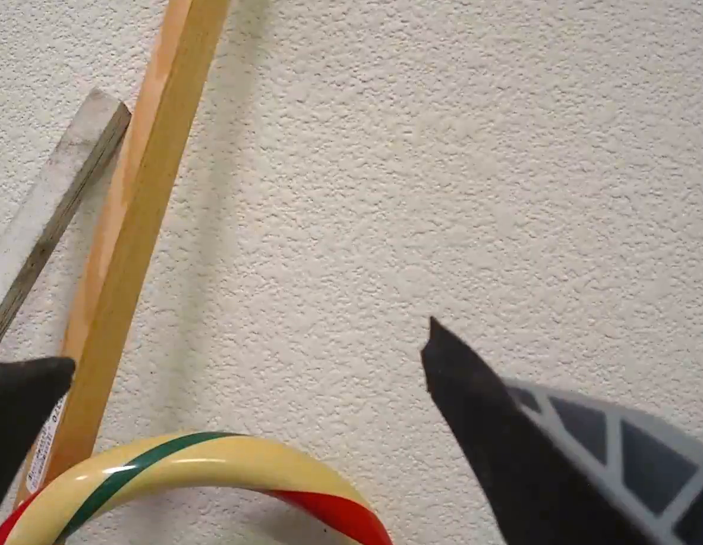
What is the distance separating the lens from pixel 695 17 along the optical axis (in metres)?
0.24

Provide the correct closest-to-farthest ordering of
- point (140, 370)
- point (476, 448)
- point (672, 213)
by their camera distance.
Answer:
point (476, 448)
point (672, 213)
point (140, 370)

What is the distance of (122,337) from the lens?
0.775ft

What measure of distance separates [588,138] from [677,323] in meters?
0.09

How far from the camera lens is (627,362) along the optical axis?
0.26 m

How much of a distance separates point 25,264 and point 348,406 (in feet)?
0.53

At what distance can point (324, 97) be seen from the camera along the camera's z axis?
0.860 feet

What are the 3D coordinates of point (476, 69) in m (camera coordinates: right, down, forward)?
(0.057, -0.088, 0.254)

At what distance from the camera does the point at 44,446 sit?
0.22 meters

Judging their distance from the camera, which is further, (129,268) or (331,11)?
(331,11)

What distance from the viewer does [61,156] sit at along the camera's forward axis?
9.74 inches

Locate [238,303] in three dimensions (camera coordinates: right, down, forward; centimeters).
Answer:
(-5.3, 1.6, 27.6)

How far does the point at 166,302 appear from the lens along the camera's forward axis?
27.9 centimetres

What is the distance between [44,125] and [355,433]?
0.22 meters

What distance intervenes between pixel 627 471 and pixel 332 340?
0.20 metres

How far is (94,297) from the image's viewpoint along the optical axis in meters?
0.22

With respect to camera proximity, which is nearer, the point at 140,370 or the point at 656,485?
the point at 656,485
